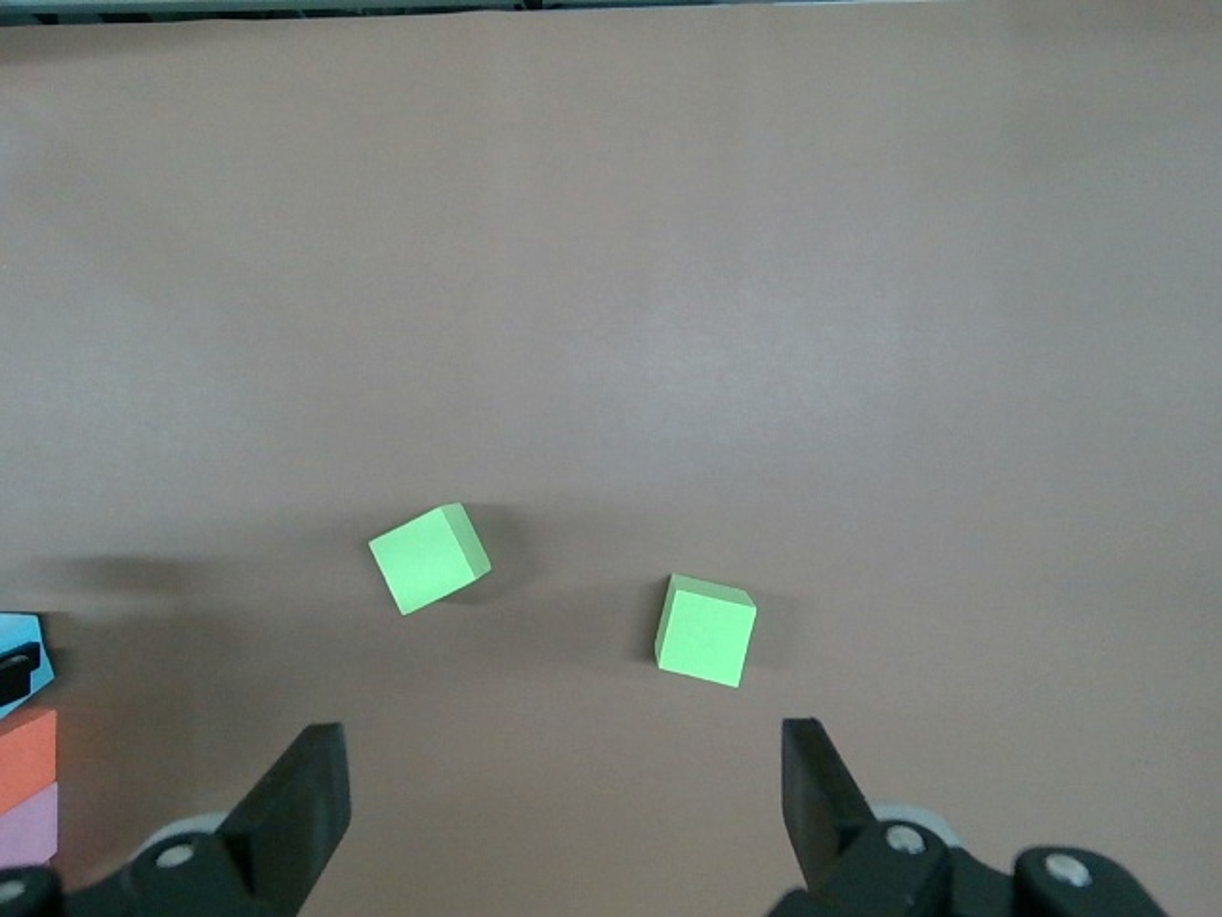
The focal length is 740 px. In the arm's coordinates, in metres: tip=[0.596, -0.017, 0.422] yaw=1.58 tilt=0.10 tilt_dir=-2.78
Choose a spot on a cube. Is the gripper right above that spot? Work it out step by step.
Cube: pixel (707, 625)
Where the gripper would land: (615, 523)
Offset right in the image: about 0.067 m
Offset up in the image: about -0.069 m
Image right, in the arm's axes = (cos(yaw), sin(yaw)) = (cos(1.58), sin(1.58)) = (-0.009, 1.000)
Image up, in the arm's axes = (-sin(yaw), cos(yaw)) = (-1.000, -0.009)
Move = offset right * image right + offset up * image up = 0.067 * (-0.009, 1.000) + (-0.069) * (-1.000, -0.009) = (0.068, 0.068) m
Goal = tip + move = (0.596, -0.017) + (0.068, 0.068) = (0.664, 0.051) m
Length of the move = sqrt(0.068^2 + 0.068^2) = 0.096 m
Lined up (within 0.02 m)? 0.096 >= 0.02, so no
